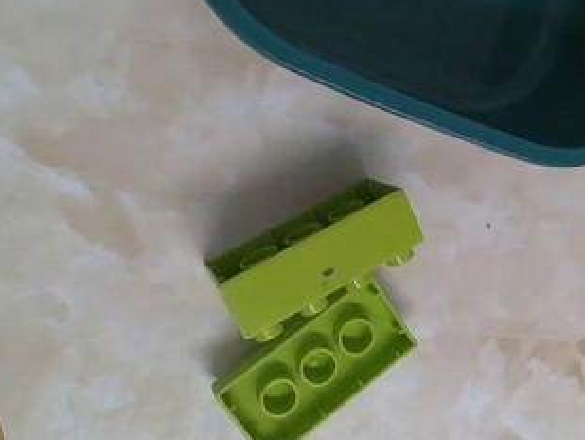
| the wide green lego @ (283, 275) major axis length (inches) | 2.5 |
